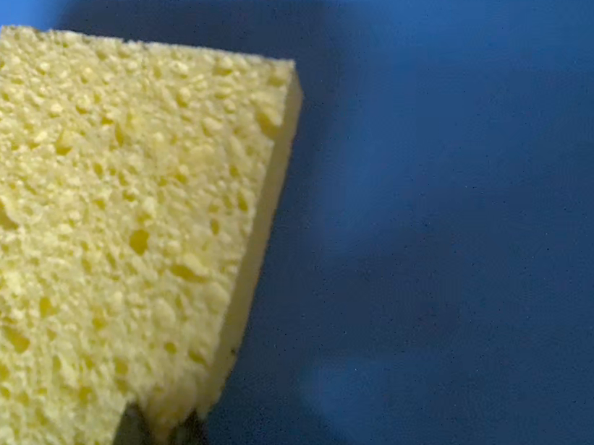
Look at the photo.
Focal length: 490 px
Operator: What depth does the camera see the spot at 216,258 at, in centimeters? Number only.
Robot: 9.4
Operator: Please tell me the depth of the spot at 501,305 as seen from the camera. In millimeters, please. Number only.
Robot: 111
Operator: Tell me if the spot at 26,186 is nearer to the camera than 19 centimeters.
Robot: Yes.
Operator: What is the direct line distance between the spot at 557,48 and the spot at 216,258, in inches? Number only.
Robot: 3.2
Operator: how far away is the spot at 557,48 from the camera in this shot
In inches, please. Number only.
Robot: 4.6
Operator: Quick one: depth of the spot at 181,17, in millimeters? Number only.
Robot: 119
